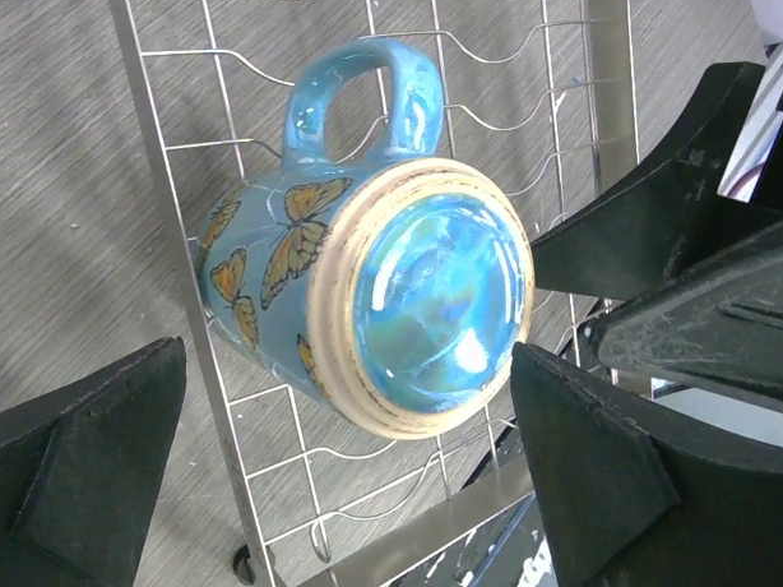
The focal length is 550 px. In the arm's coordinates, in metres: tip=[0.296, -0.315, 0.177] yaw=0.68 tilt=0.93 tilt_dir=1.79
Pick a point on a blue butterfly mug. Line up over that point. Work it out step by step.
Blue butterfly mug: at (365, 258)
Where the gripper would land: (346, 350)
Offset right in the image: about 0.001 m
Offset up in the image: about 0.025 m
Image right, in the arm's axes = (cos(yaw), sin(yaw)) = (cos(0.68), sin(0.68)) = (0.778, 0.629)
Image up, in the arm's axes = (-sin(yaw), cos(yaw)) = (-0.629, 0.778)
Move = offset right * image right + offset up * image up = 0.001 * (0.778, 0.629) + 0.025 * (-0.629, 0.778) = (-0.015, 0.020) m
New position = tip + move = (0.296, -0.315) + (-0.015, 0.020) = (0.281, -0.295) m
Length of the move = sqrt((-0.015)^2 + 0.020^2) = 0.025 m
Already lined up (within 0.02 m)? 0.025 >= 0.02, so no
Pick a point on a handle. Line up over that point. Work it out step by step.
Handle: at (413, 128)
Where the gripper would land: (346, 350)
Offset right in the image: about 0.028 m
Offset up in the image: about 0.063 m
Image right, in the arm's axes = (cos(yaw), sin(yaw)) = (cos(0.68), sin(0.68)) = (0.778, 0.629)
Image up, in the arm's axes = (-sin(yaw), cos(yaw)) = (-0.629, 0.778)
Move = offset right * image right + offset up * image up = 0.028 * (0.778, 0.629) + 0.063 * (-0.629, 0.778) = (-0.018, 0.067) m
New position = tip + move = (0.296, -0.315) + (-0.018, 0.067) = (0.278, -0.248) m
Length of the move = sqrt((-0.018)^2 + 0.067^2) = 0.069 m
Already lined up (within 0.02 m)? 0.069 >= 0.02, so no
